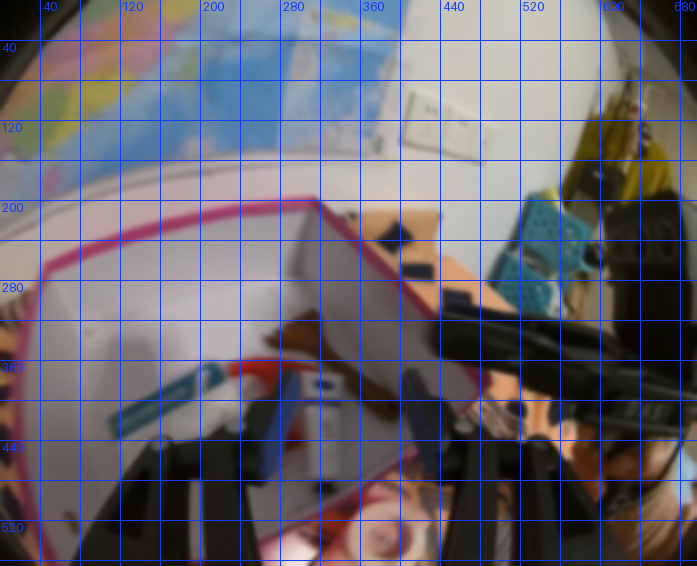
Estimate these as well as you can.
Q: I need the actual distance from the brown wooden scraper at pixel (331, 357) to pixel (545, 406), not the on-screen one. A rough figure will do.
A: 11 inches.
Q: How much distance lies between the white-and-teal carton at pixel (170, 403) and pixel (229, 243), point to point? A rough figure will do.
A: 6 inches.
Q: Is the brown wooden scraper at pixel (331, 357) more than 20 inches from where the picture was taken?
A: No.
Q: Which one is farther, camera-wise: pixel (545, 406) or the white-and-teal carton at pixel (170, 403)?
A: Pixel (545, 406).
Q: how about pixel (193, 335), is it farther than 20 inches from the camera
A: No.
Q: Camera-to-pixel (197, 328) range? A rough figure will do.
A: 9 inches.
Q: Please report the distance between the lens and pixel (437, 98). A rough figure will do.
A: 12 inches.
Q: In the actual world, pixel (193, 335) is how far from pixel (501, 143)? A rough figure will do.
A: 25 inches.
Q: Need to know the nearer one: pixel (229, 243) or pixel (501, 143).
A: Pixel (229, 243).
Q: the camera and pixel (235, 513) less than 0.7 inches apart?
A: No.
